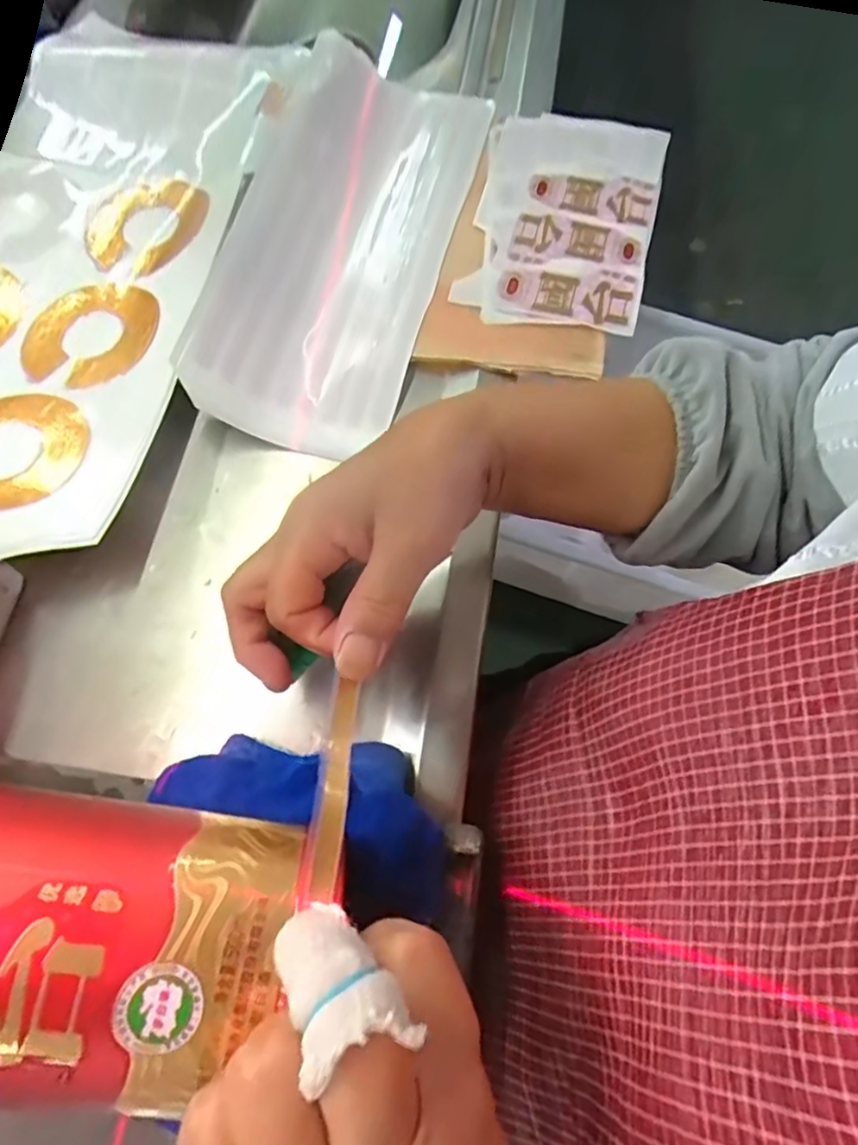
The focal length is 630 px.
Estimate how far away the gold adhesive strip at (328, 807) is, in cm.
21.7
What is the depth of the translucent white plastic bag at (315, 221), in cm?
41.9
